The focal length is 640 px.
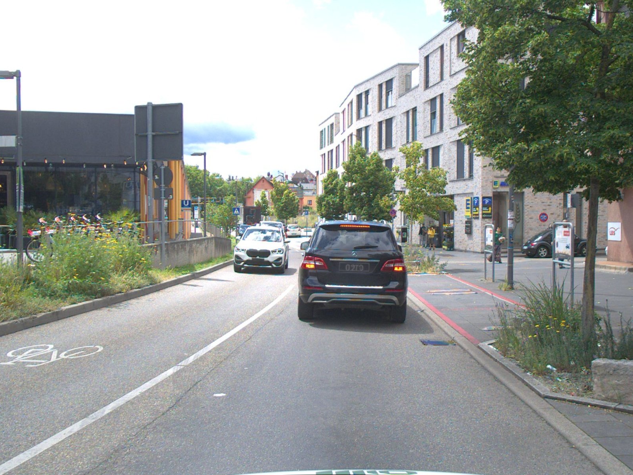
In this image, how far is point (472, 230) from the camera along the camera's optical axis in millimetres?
39732

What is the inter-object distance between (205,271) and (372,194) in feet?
73.6

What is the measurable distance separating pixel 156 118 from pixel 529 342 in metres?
17.0

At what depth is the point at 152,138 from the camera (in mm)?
21358

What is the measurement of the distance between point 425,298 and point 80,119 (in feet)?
45.4

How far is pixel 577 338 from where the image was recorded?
7005mm

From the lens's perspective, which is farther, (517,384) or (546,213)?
(546,213)

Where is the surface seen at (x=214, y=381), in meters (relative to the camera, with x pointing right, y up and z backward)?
(-1.08, -1.46, -6.85)

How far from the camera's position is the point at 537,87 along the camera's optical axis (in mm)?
7006

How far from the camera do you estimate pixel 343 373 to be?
7.07m

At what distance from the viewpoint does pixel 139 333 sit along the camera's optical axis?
31.5 feet

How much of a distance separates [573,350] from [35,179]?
27.8 meters

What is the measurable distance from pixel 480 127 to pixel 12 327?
22.9 feet

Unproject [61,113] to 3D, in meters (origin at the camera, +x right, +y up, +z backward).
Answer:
(-8.61, 4.00, -21.85)

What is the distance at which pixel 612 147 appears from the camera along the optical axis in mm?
6294

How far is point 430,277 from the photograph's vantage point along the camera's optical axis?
20.7 metres

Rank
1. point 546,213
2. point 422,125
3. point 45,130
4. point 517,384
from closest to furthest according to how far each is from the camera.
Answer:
point 517,384 < point 45,130 < point 546,213 < point 422,125

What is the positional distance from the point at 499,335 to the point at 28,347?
6.12 meters

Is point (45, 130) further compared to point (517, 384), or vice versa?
point (45, 130)

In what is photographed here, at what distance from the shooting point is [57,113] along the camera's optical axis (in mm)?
21810

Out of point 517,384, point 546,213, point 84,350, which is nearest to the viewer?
point 517,384

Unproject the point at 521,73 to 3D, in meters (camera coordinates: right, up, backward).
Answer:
(2.26, 1.73, -6.98)

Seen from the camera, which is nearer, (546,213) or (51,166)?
(51,166)
